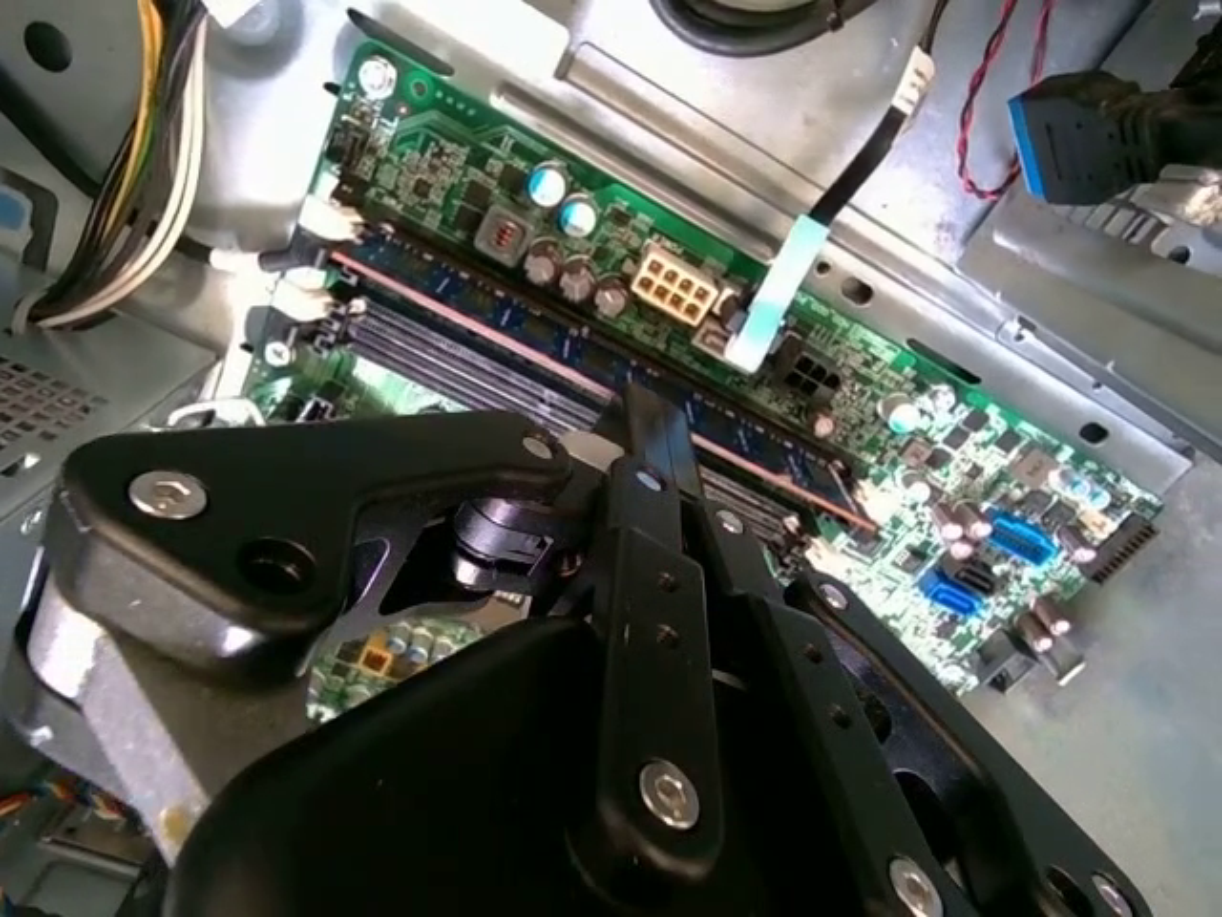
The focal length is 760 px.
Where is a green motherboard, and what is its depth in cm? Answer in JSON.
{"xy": [974, 520], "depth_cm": 20.8}
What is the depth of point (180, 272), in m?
0.196
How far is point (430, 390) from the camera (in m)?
0.202
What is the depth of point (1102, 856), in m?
0.085
